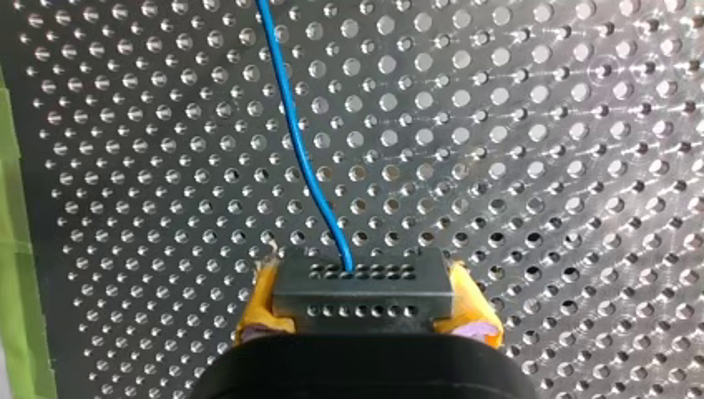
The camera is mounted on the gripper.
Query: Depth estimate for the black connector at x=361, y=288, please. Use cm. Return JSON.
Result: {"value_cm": 12.2}
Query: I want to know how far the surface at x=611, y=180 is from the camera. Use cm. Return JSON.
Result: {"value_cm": 26.8}
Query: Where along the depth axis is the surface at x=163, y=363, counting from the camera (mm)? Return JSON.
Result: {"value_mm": 362}
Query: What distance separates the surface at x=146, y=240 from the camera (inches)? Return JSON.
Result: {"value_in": 13.3}
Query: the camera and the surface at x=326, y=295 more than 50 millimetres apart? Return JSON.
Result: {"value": true}
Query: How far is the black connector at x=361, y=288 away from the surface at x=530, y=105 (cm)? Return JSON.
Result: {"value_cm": 18.7}
